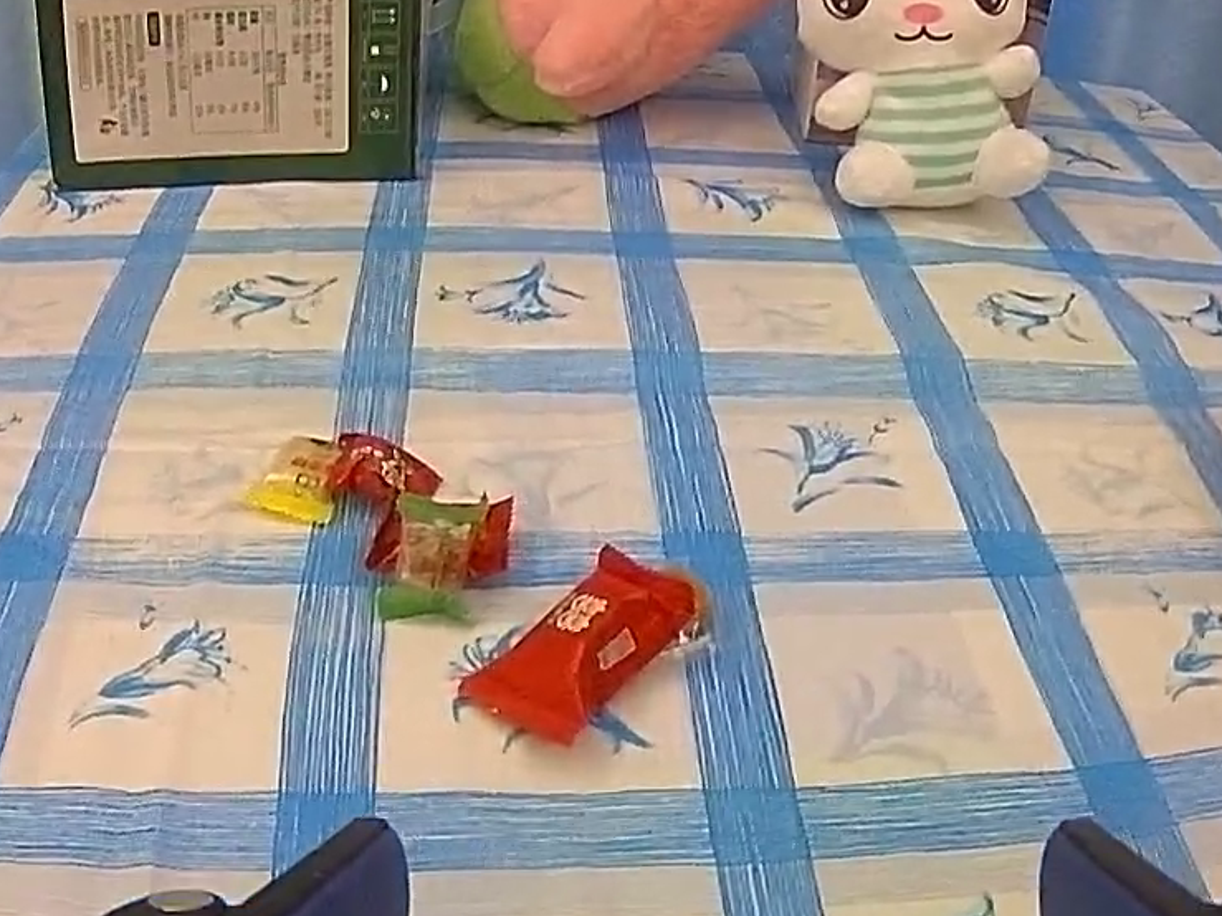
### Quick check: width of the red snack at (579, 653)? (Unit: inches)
Looks like 1.2 in.

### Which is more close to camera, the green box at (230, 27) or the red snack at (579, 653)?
It's the red snack.

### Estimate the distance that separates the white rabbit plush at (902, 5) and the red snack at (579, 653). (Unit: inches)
The distance is about 16.0 in.

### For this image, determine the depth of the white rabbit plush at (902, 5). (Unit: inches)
The camera is 23.1 in from the white rabbit plush at (902, 5).

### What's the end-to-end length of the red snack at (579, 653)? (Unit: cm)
Somewhere around 6.6 cm.

